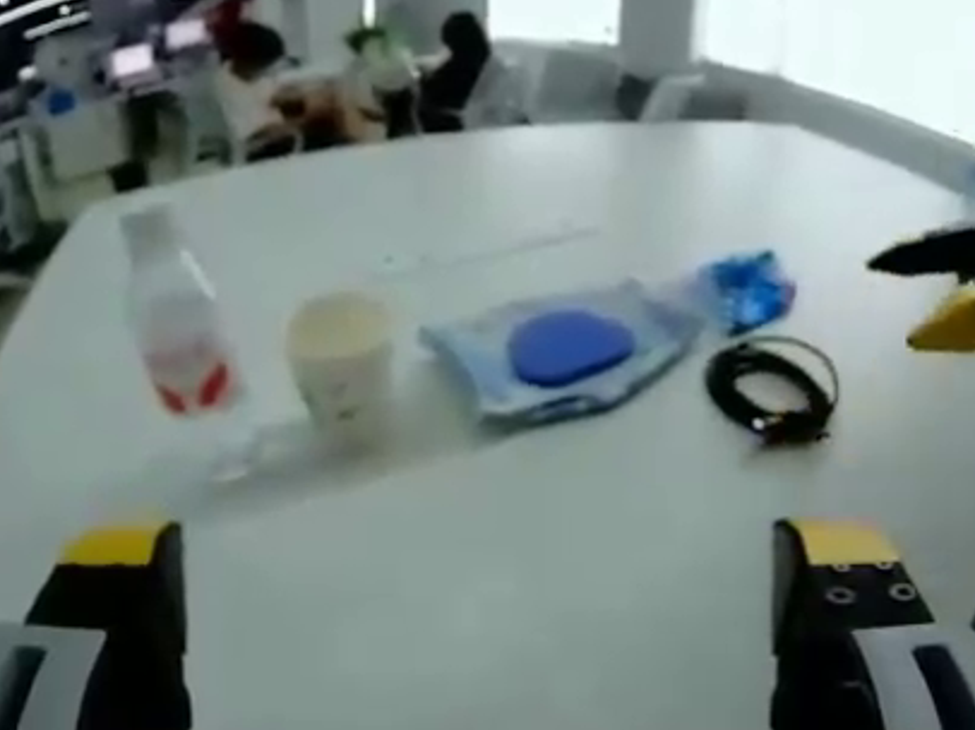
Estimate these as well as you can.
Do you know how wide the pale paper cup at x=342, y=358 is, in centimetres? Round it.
Somewhere near 6 centimetres.
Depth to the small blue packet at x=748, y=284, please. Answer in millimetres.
Roughly 466 millimetres.
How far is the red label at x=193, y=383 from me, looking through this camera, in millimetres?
Roughly 238 millimetres from the viewpoint.
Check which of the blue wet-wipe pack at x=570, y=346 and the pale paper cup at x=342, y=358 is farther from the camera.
the blue wet-wipe pack
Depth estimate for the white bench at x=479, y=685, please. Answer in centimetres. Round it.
Looks like 18 centimetres.
